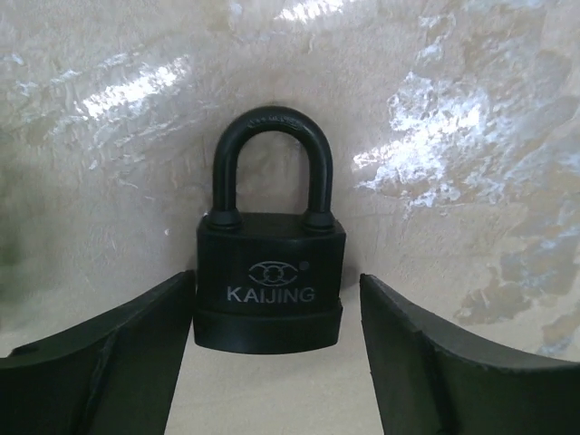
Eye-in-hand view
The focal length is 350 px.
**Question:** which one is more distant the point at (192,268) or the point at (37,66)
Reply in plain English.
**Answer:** The point at (192,268) sits farther back.

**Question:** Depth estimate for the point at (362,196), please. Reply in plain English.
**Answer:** The point at (362,196) sits about 0.14m away.

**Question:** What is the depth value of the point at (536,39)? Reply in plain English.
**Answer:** Estimated at 0.12m.

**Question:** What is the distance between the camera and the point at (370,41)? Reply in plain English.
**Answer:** Around 0.12m.

